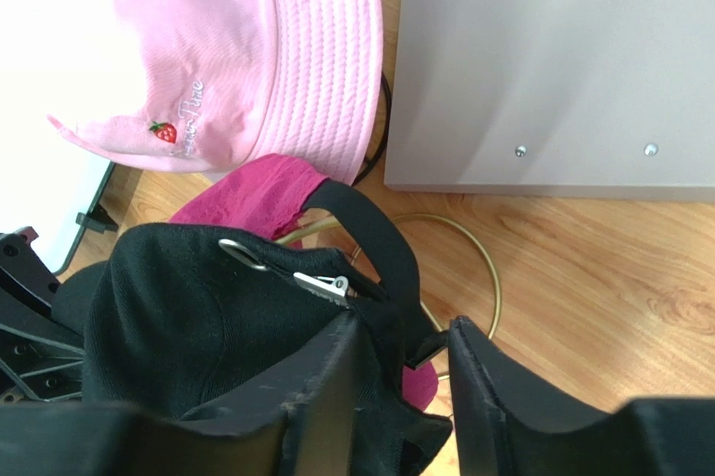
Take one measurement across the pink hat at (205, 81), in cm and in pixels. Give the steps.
Physical size ≈ 14.9 cm
Opposite edges: (88, 74), (378, 92)
Size in pixels = sqrt((378 - 88)^2 + (92 - 74)^2) = 291 px
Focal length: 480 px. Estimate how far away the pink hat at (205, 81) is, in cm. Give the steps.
Distance = focal length * physical size / size in pixels = 480 * 14.9 / 291 = 24.6 cm
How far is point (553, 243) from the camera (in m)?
0.37
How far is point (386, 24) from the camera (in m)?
0.42
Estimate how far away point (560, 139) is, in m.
0.35
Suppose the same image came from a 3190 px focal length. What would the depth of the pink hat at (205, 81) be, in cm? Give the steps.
Distance = focal length * physical size / size in pixels = 3190 * 14.9 / 291 = 163.3 cm
